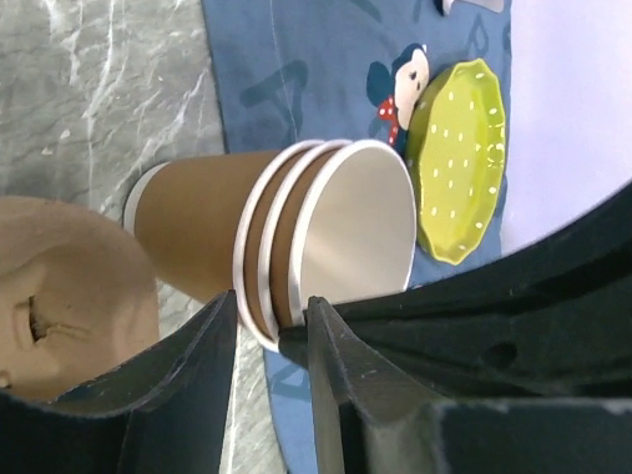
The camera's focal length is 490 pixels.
How far is it from the spot at pixel 358,251 over to the spot at pixel 23,180?
a: 3.5 centimetres b: 7.3 centimetres c: 15.2 centimetres
c: 15.2 centimetres
How far does the spot at pixel 312,447 lie from the point of view of this shot?
a: 38.5 centimetres b: 63.3 centimetres
a: 38.5 centimetres
Answer this for the image: the spot at pixel 468,80 closer to the camera than the spot at pixel 23,180?
a: Yes b: No
b: No
The spot at pixel 328,0 — depth?
a: 31.8 centimetres b: 58.4 centimetres
a: 31.8 centimetres
